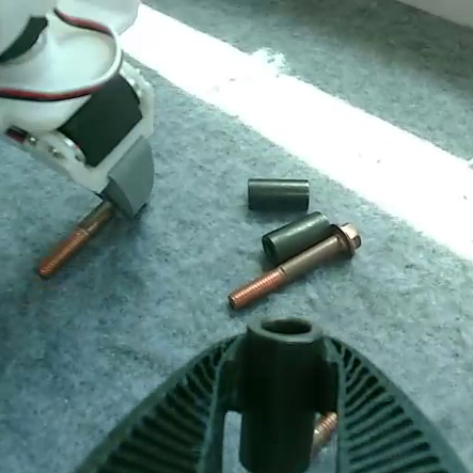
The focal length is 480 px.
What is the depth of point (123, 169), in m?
0.211
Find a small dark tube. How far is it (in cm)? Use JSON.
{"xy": [268, 194], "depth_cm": 26.7}
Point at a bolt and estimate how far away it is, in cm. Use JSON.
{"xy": [344, 242], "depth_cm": 25.0}
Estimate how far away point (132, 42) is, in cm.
37.9
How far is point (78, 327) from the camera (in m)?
0.223
